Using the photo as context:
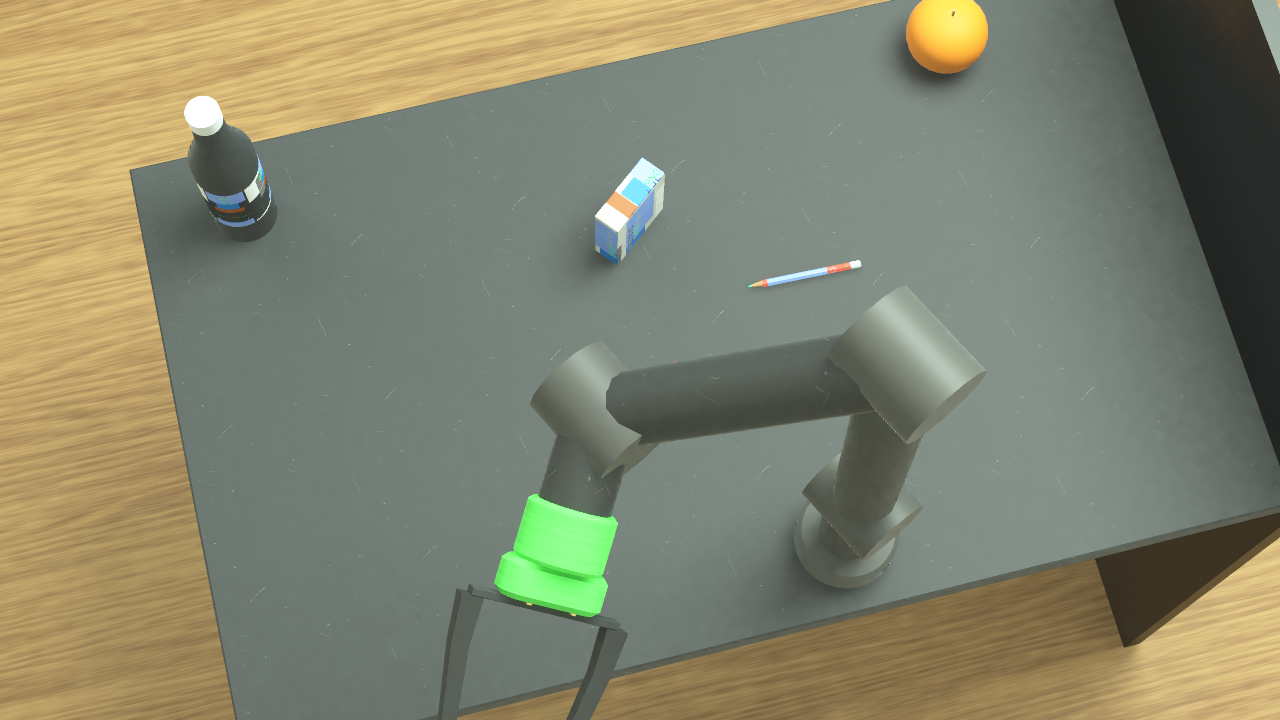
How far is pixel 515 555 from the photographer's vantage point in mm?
1502

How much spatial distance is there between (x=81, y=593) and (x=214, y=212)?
82.6cm

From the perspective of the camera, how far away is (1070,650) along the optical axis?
2.60m

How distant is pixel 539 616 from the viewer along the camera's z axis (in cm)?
190.9

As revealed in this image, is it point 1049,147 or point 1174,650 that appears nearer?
point 1049,147

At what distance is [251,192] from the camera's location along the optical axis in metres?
1.93

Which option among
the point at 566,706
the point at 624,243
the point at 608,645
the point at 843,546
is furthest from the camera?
the point at 566,706

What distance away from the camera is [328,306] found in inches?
78.67

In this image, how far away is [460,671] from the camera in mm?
1497

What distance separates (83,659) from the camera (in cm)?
258.0

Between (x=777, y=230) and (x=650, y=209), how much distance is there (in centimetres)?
12.9

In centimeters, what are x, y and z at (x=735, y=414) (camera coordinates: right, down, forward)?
(6.5, 3.7, 142.9)

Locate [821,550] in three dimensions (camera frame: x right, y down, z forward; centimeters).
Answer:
(16.3, 17.1, 189.6)

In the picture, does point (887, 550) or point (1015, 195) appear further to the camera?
point (1015, 195)

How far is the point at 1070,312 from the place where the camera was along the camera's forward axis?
6.585 feet

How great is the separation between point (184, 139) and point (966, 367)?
1684 mm

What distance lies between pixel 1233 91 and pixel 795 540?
1.830ft
